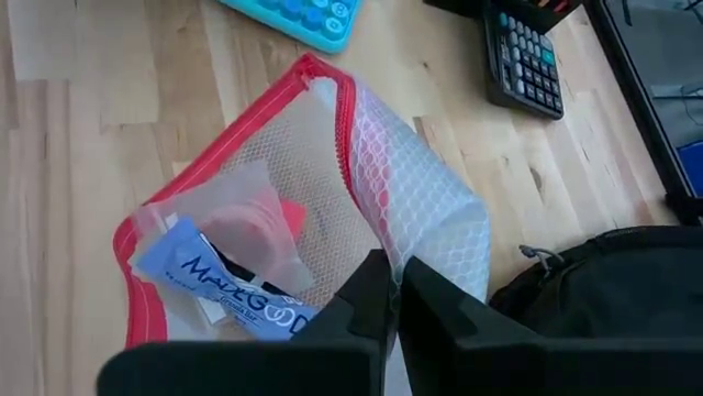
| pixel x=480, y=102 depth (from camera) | 39.8 cm |
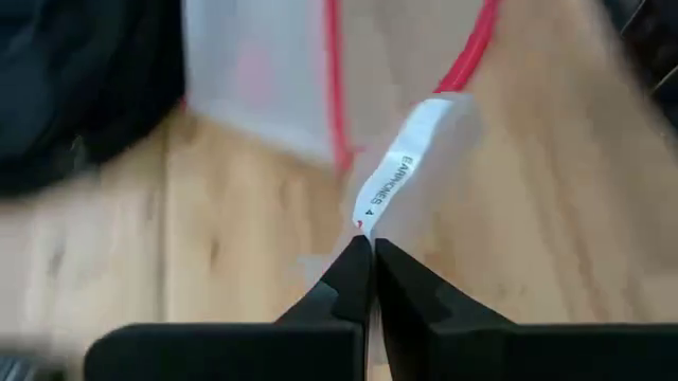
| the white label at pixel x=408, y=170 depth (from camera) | 12.0 cm |
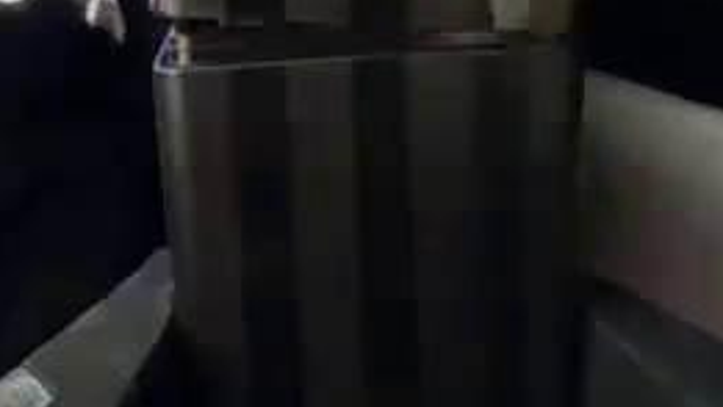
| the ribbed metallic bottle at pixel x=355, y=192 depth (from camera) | 8.4 cm |
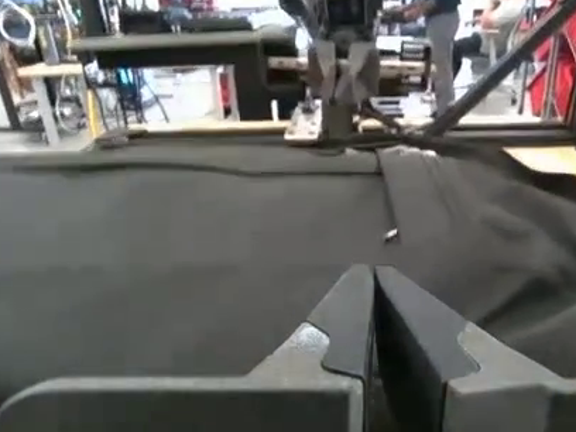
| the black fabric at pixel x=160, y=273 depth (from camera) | 19.0 cm |
